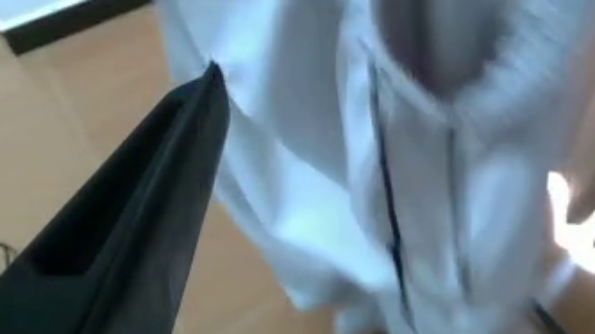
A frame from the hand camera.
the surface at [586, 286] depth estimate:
107 cm
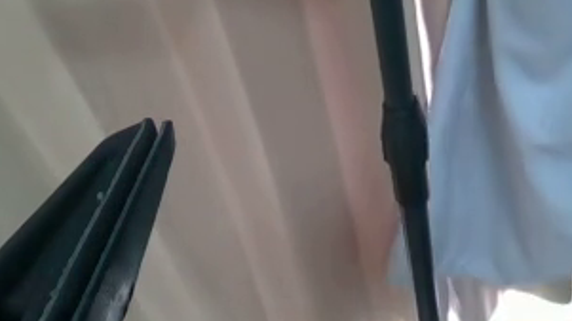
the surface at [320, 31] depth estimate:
73 cm
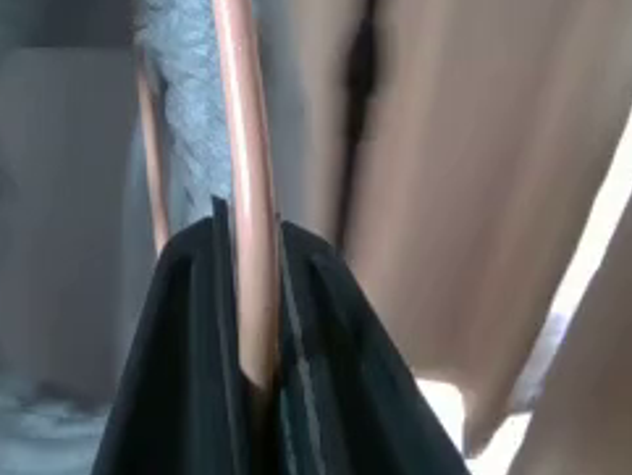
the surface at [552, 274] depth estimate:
100 cm
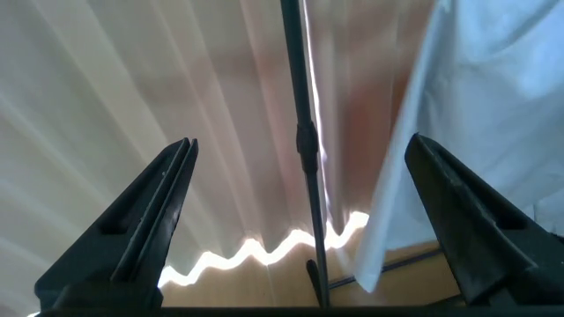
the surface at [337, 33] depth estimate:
64 cm
